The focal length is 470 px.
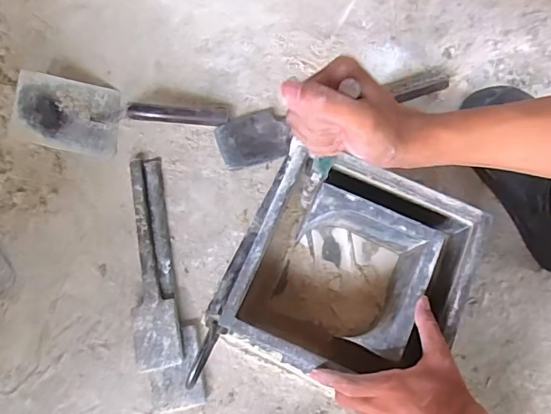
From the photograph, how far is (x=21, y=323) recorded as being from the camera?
612mm

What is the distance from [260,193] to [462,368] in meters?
0.346

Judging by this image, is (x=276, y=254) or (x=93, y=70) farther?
(x=93, y=70)

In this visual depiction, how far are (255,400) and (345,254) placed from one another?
0.212 m

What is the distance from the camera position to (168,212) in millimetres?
647

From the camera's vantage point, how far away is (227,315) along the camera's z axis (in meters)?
0.476

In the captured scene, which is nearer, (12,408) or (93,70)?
(12,408)

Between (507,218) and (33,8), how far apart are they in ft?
2.546

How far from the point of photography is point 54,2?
0.738 meters

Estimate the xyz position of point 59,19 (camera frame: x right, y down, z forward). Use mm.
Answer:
(-334, -290, 730)

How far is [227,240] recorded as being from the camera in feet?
2.079

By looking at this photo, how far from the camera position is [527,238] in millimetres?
634

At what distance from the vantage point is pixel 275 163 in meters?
0.654

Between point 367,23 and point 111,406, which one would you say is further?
point 367,23

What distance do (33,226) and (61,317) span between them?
13.1 cm

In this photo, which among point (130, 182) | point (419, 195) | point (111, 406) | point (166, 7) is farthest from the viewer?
point (166, 7)

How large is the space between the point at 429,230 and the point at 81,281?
17.57 inches

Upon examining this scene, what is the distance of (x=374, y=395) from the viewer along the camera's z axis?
0.445 meters

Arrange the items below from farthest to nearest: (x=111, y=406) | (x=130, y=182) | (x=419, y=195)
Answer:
1. (x=130, y=182)
2. (x=111, y=406)
3. (x=419, y=195)

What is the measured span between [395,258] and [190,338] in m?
0.275

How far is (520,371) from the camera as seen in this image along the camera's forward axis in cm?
59.4

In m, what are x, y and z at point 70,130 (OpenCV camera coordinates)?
(-0.284, -0.106, 0.654)

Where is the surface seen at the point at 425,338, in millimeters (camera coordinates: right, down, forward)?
(148, 130, 467)
